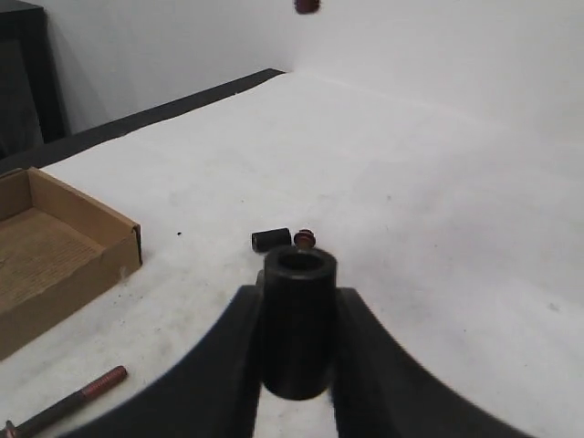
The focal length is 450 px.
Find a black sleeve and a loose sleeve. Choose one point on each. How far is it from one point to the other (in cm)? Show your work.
Black sleeve: at (299, 351), depth ≈ 10.3 cm
Loose sleeve: at (271, 240), depth ≈ 40.5 cm
Gap in the image plane ≈ 2.1 cm
Depth gap = 40.5 - 10.3 = 30.2 cm
Total distance = √(gap in the image plane² + depth gap²) = √(2.1² + 30.2²) = 30.3 cm
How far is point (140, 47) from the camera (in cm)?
110.2
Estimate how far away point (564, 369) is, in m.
0.319
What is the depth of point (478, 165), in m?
0.575
